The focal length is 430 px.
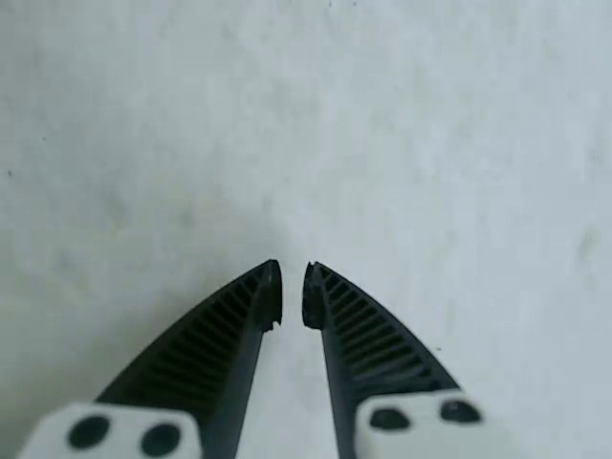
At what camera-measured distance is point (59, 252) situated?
0.14 m

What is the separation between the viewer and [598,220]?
0.19 m

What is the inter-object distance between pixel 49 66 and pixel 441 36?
143 millimetres

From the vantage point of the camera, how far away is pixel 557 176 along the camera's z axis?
0.603ft

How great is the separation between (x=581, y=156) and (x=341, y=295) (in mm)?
138

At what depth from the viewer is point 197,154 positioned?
0.495 ft

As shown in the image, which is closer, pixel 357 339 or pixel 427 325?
pixel 357 339

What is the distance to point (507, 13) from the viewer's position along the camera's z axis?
17.8 cm

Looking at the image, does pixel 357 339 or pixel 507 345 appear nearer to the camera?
pixel 357 339

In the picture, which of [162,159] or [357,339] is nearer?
[357,339]

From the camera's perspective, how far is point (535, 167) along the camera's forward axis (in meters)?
0.18

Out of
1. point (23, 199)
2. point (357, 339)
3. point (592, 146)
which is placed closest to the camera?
point (357, 339)

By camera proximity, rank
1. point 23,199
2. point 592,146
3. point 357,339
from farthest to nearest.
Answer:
point 592,146 → point 23,199 → point 357,339

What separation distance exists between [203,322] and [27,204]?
3.21 inches

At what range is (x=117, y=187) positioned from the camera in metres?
0.14

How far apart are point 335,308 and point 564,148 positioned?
137 millimetres

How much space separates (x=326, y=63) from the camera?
0.16 metres

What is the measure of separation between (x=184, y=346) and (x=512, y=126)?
0.15m

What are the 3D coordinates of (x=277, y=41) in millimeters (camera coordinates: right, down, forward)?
(-14, -70, 160)

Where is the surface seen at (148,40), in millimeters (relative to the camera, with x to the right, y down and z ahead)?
(-58, -65, 149)

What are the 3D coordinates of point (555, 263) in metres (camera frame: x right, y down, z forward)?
(0.102, 0.014, 0.186)

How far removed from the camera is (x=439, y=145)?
0.564 feet

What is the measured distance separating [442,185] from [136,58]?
12.2 cm
